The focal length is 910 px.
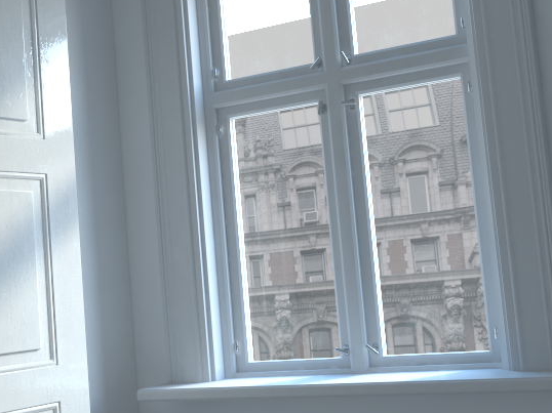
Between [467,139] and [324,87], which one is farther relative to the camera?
[324,87]

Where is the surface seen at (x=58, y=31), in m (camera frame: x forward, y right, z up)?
(3.03, -0.72, 0.59)

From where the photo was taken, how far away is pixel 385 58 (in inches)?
123

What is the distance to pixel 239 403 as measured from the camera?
10.7 feet

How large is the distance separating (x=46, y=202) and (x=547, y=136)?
159cm

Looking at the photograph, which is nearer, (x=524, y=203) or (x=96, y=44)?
(x=524, y=203)

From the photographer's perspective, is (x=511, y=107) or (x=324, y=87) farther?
(x=324, y=87)

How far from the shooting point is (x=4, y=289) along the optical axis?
2.74m

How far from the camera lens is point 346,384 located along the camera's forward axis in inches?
112

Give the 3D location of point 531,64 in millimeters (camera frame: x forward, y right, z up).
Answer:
(2772, 784, 437)

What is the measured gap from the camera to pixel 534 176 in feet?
9.06

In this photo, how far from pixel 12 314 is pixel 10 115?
0.61m

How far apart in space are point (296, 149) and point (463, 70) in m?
0.67

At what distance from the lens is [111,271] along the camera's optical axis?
3402mm

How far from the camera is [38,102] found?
115 inches

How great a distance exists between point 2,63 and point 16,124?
0.19m

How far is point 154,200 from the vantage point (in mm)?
3463

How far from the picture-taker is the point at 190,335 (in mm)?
3293

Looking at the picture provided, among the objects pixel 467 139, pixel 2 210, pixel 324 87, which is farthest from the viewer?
pixel 324 87

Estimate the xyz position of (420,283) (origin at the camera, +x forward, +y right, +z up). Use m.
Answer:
(3.06, 0.48, -0.26)

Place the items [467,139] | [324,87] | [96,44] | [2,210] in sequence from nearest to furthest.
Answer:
[2,210], [467,139], [324,87], [96,44]

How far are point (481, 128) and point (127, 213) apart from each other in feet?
4.60

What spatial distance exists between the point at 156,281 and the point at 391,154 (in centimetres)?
102
